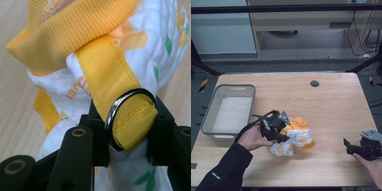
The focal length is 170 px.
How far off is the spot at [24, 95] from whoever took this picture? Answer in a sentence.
The camera depth at the spot at [24, 95] is 8.4 inches.
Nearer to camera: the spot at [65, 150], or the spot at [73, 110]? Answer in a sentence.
From the camera's viewpoint, the closer of the spot at [65, 150] and the spot at [73, 110] is the spot at [65, 150].
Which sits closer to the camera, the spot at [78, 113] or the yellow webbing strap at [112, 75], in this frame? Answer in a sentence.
The nearer to the camera, of the spot at [78, 113] and the yellow webbing strap at [112, 75], is the yellow webbing strap at [112, 75].
